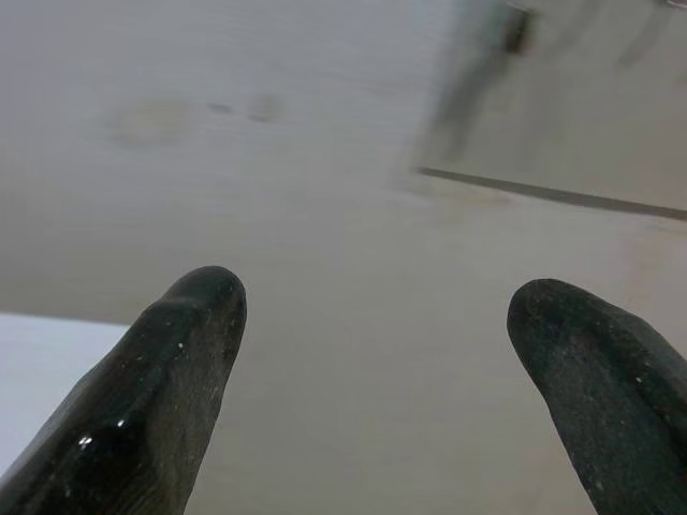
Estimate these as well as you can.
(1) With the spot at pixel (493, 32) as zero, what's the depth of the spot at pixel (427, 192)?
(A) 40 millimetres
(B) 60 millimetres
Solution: (B) 60 millimetres
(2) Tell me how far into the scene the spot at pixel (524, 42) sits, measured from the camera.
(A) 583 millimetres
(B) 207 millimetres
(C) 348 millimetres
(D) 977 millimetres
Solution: (C) 348 millimetres
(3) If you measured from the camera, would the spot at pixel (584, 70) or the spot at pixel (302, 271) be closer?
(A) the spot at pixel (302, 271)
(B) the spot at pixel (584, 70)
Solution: (B) the spot at pixel (584, 70)
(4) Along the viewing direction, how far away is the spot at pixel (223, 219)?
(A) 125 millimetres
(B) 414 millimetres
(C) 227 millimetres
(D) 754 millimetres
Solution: (B) 414 millimetres
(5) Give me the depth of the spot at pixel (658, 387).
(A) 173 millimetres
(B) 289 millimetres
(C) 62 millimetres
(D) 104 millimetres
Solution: (C) 62 millimetres
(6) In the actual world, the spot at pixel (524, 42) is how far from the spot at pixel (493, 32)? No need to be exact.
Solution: 27 millimetres
